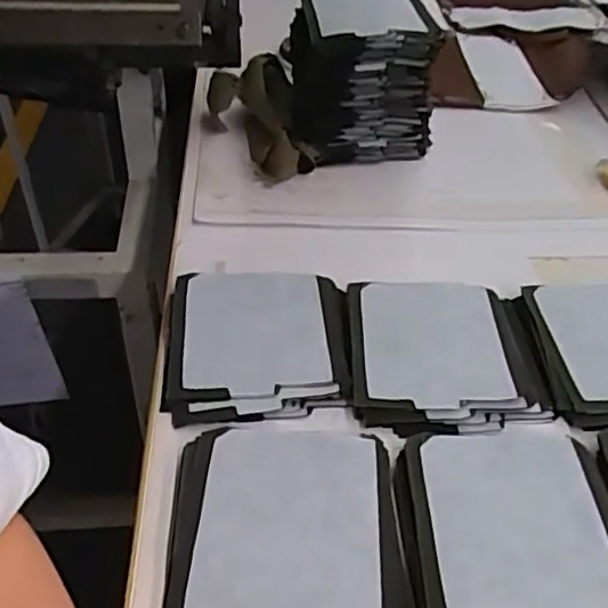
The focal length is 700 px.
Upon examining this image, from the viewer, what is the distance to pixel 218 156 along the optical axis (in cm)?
74.3

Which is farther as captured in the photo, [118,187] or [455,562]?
[118,187]

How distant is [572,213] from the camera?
715 mm

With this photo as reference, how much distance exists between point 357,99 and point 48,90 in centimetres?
76.2

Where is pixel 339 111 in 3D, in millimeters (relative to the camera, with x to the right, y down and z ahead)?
(37, -202, 733)

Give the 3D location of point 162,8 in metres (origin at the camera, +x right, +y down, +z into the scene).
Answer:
(-0.145, -0.303, 0.721)

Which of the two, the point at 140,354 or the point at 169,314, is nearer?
the point at 169,314

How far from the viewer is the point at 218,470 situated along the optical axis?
452 millimetres

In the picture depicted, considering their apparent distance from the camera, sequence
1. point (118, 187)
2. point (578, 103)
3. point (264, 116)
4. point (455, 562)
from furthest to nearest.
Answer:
point (118, 187) > point (578, 103) > point (264, 116) > point (455, 562)

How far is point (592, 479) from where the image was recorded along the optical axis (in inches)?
18.26

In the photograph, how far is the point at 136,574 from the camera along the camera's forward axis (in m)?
0.403

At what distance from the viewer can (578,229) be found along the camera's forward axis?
0.689 metres

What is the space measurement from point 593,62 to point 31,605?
939 mm

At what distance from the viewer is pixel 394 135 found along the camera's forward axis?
0.745m

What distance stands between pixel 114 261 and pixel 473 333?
1.352 feet

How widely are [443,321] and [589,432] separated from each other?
0.449 ft

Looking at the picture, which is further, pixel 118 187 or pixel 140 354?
pixel 118 187

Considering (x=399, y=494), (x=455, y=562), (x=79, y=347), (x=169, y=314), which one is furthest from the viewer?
(x=79, y=347)

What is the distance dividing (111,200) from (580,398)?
1301 mm

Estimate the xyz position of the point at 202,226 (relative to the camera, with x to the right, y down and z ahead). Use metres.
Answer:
(-0.094, -0.072, 0.649)

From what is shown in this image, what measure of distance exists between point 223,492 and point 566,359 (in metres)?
0.273

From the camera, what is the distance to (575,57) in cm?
106.4

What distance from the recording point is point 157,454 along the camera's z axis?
0.469 metres
